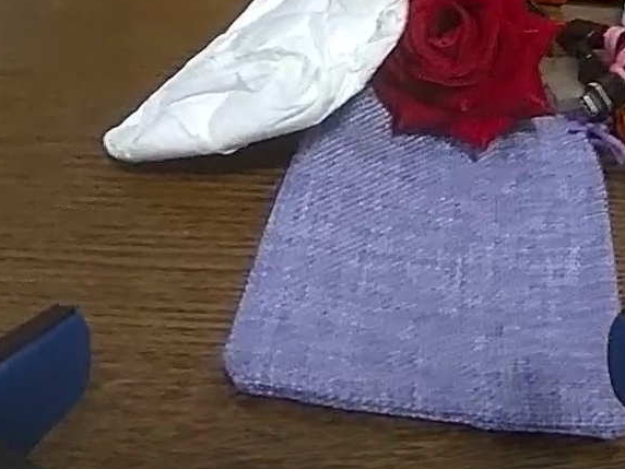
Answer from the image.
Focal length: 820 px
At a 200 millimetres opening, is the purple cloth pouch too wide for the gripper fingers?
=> No.
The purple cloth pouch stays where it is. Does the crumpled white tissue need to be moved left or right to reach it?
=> right
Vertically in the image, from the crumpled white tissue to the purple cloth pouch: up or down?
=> down
